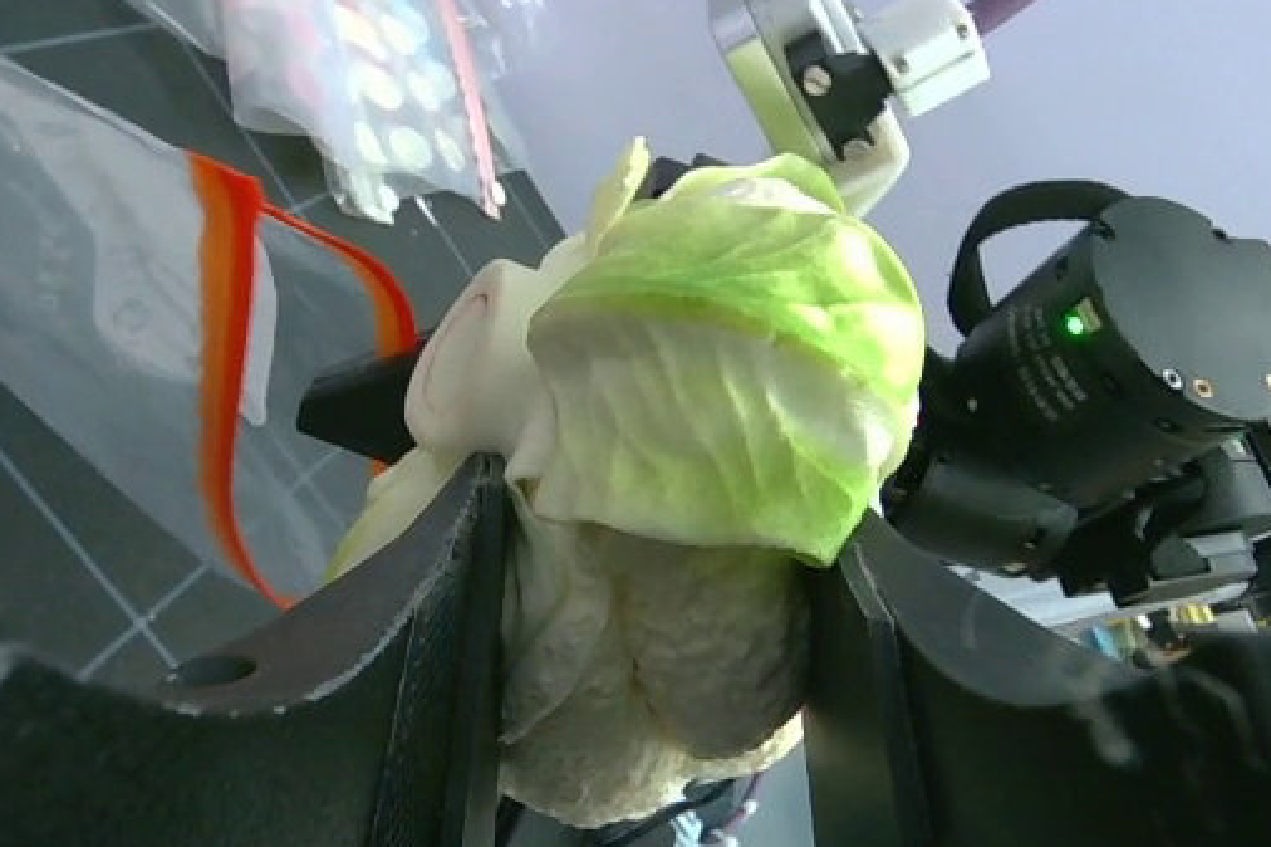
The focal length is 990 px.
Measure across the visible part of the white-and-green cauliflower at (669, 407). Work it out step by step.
Physical size ≈ 9.3 cm
Endpoints: (506, 791), (775, 160)
Apparent size = √((775 − 506)² + (791 − 160)²) = 686 px
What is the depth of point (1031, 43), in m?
0.666
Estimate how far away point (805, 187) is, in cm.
14.3
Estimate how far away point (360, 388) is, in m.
0.259
